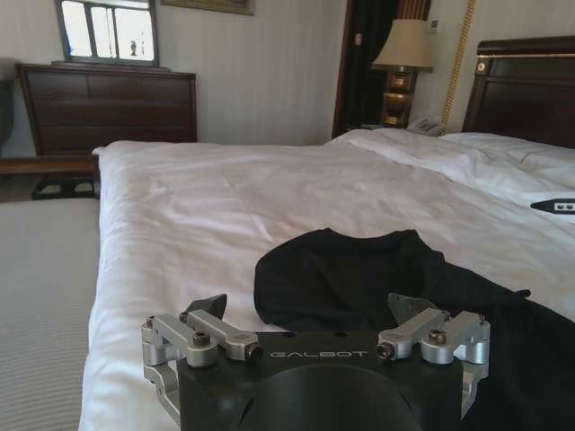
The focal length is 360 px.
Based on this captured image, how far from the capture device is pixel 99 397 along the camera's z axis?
0.393 m

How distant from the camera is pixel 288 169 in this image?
3.879 ft

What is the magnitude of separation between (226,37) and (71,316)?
3.082 m

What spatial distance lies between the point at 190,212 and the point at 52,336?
36.5cm

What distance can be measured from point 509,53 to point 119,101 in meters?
2.588

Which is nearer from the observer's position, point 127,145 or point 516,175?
point 516,175

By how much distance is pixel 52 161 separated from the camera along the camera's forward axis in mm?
1361

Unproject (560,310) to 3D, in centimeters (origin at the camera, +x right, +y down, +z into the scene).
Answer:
(44.1, 14.8, 57.4)

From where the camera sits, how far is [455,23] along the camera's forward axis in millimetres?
2383

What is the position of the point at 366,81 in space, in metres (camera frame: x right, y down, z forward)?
(0.813, -1.464, 3.752)

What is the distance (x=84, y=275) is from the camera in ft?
2.840

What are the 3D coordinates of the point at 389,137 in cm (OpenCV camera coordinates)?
(51.5, -42.0, 182.5)

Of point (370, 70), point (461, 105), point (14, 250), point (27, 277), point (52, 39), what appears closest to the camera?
point (27, 277)

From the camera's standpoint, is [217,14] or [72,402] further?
[217,14]

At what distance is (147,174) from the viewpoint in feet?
3.537

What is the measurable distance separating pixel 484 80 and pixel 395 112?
2.098ft

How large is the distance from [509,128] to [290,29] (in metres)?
2.241

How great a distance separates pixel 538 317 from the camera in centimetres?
51.4

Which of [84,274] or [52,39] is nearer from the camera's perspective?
[84,274]

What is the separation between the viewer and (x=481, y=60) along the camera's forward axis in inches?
85.11

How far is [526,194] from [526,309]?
647 mm

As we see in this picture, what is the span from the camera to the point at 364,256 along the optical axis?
0.656 meters

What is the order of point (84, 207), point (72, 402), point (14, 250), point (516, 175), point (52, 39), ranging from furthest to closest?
point (52, 39)
point (84, 207)
point (516, 175)
point (14, 250)
point (72, 402)
